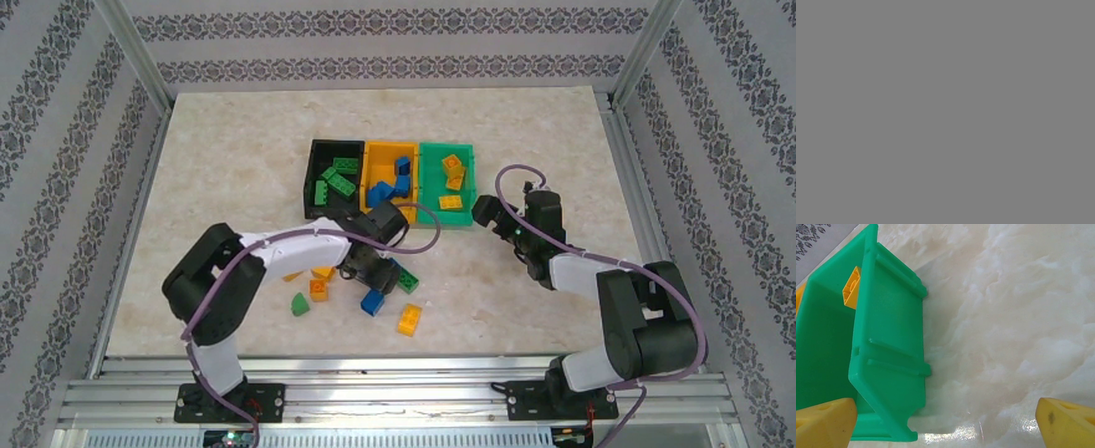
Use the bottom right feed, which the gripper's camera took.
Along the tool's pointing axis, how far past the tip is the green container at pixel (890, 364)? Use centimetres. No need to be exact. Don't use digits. Four centimetres
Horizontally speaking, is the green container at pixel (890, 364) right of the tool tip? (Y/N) N
